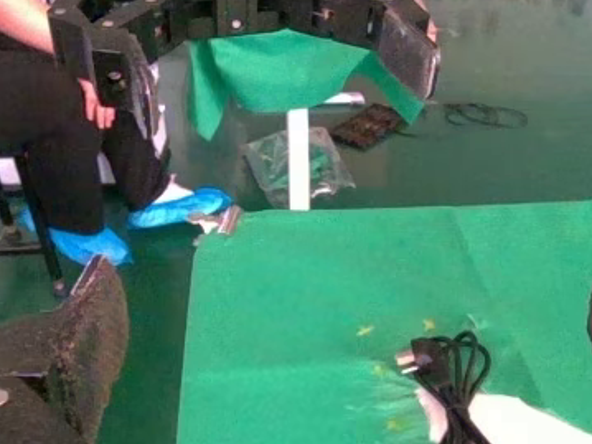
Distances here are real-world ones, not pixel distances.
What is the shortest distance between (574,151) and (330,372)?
188.0 cm

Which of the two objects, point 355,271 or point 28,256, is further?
point 28,256

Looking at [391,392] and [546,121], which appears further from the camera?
[546,121]

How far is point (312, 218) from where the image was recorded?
925 mm

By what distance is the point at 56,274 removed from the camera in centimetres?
178.5

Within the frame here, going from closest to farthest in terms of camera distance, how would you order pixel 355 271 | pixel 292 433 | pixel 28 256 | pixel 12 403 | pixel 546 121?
pixel 12 403 < pixel 292 433 < pixel 355 271 < pixel 28 256 < pixel 546 121

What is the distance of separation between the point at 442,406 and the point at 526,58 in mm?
2600

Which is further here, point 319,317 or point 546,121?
point 546,121

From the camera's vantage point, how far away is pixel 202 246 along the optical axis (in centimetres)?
87.7

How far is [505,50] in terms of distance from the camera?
3041mm

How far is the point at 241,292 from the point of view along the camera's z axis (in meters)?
0.801

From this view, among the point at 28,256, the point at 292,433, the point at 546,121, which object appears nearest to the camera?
the point at 292,433

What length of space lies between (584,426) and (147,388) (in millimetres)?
1060

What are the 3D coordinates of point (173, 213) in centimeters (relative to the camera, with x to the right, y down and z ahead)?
(-32.5, -2.1, 193.2)

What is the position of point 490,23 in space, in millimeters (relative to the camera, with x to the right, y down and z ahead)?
(895, -909, 3298)

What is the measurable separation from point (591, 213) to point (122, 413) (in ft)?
3.254

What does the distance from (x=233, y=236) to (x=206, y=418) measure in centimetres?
29.0

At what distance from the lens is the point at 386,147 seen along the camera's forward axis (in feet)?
7.666

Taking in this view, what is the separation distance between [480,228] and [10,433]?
2.793ft

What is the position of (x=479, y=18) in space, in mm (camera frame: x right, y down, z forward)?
(857, -948, 3358)

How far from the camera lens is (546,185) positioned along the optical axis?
2.146 meters

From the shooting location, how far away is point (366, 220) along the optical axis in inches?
36.36

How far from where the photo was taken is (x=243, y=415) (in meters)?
0.654
